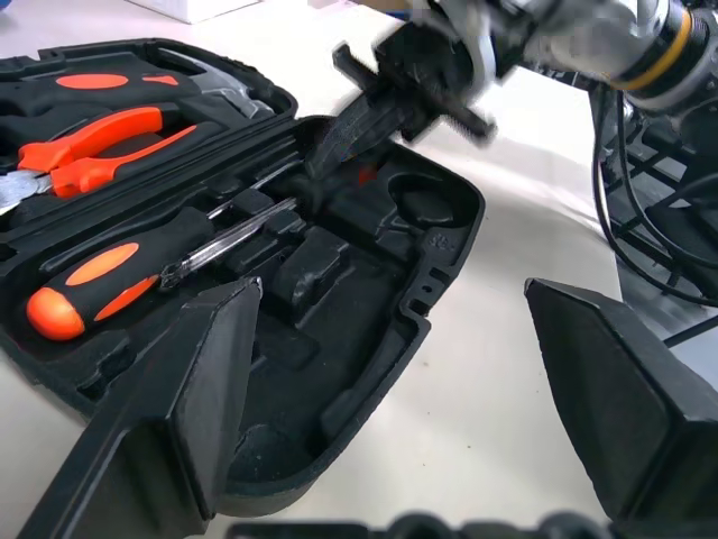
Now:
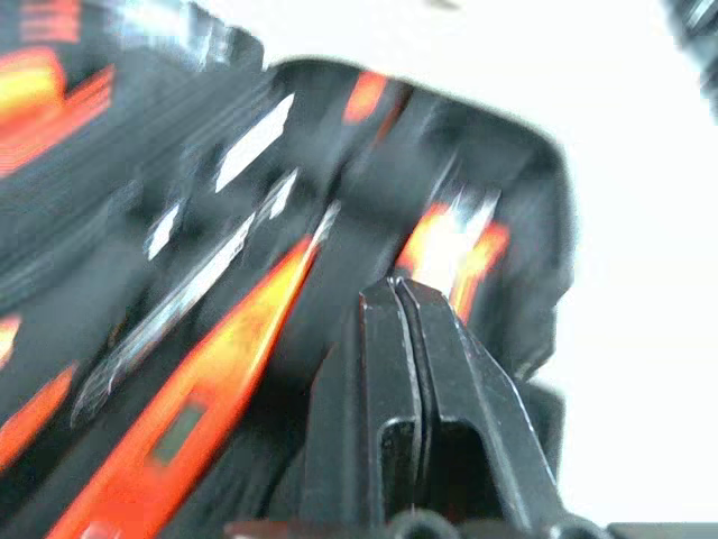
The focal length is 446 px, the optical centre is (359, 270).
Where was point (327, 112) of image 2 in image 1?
[326, 143]
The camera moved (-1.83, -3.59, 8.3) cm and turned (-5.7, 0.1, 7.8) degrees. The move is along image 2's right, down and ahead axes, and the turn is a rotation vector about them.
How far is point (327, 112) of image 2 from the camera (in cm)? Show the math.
In image 1: (326, 143)
Lens distortion: small
With the camera's turn undone = (326, 143) rotated by (5.7, -0.1, -7.8) degrees = (304, 100)
Disparity in x = 304 - 327 = -23 px
Pixels from centre = 304 - 359 = -55 px
Depth = (focal length × move right - pixels from centre × move ahead) / disparity = (446 × (-1.83) - (-55) × 8.3) / (-23) = (-816.18 - (-456.5)) / (-23) = -359.68 / (-23) = 15.6 cm
